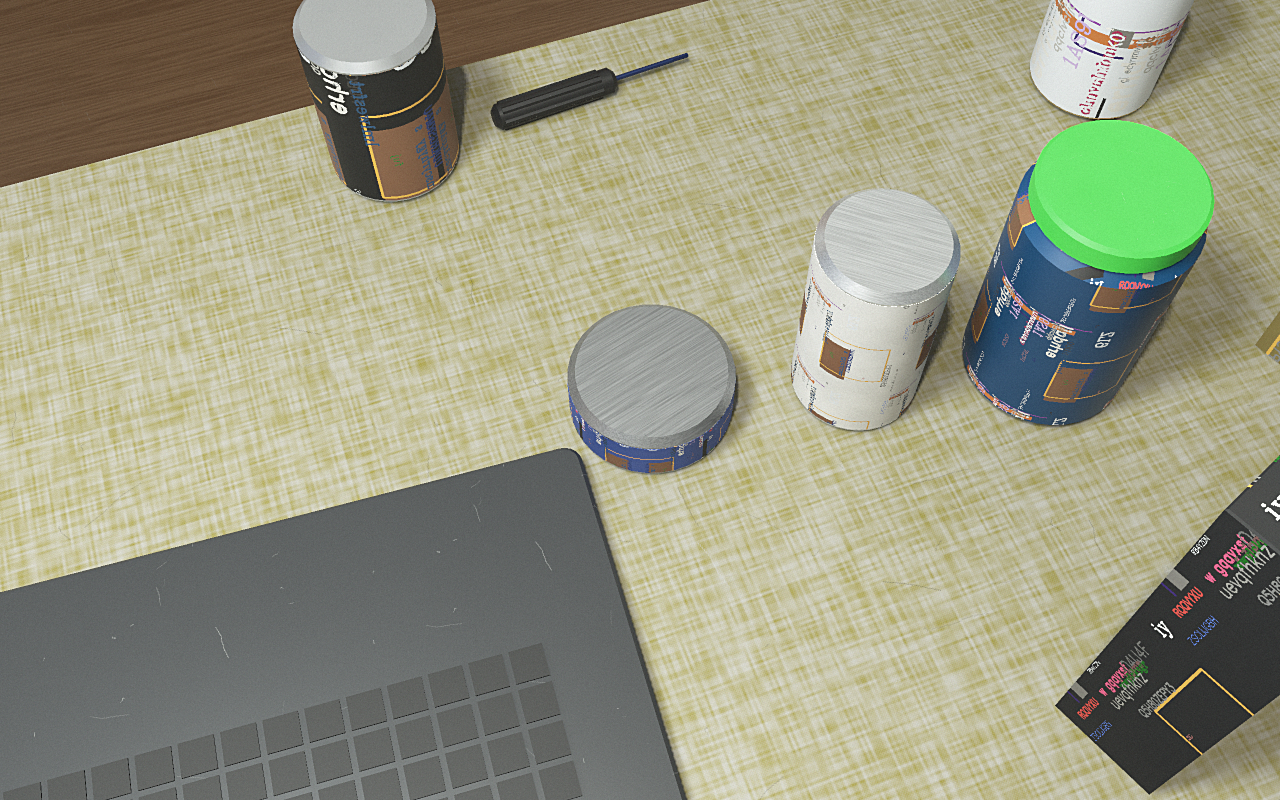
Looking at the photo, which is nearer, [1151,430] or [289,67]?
[1151,430]

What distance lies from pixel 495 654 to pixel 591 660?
0.146 ft

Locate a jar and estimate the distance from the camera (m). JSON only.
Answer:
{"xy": [1085, 269], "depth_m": 0.584}

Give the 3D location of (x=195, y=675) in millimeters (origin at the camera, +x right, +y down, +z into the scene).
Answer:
(-204, 127, 616)

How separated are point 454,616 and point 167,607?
13.6 cm

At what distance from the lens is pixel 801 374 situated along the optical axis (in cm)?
68.0

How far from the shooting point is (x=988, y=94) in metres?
0.81

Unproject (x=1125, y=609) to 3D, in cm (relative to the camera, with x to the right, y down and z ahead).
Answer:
(23.3, 10.1, 64.4)

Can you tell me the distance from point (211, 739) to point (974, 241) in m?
0.48

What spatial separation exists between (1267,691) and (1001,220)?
0.35 metres

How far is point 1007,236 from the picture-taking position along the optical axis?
622mm

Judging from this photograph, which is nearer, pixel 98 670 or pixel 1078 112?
pixel 98 670

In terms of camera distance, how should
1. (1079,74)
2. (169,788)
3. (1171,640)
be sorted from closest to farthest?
(1171,640), (169,788), (1079,74)

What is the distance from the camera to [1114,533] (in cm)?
66.4

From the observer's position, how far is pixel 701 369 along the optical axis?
671 millimetres

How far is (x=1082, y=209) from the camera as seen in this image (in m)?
0.58

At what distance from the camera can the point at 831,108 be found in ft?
2.64

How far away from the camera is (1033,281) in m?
0.61
